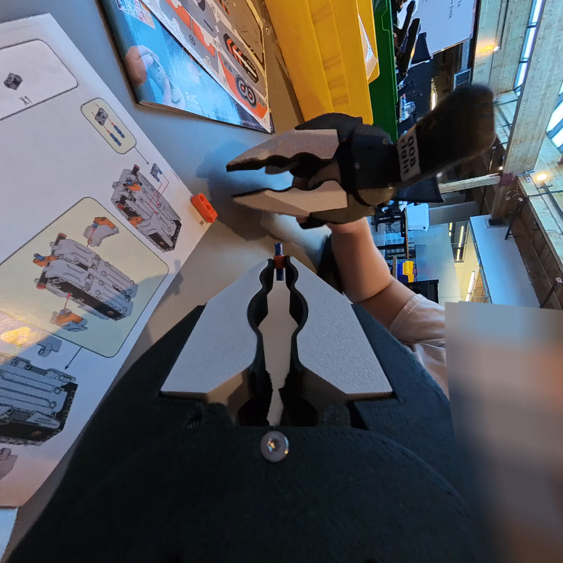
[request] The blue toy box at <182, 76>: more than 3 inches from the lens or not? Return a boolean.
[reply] True
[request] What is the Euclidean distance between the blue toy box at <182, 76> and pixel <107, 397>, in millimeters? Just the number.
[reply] 217
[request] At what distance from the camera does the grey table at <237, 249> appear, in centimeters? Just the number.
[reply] 23.0
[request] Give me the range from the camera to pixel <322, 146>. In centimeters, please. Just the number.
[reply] 20.2
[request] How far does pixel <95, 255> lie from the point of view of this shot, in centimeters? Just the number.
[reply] 12.5
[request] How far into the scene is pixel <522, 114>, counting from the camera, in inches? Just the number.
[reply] 194.7
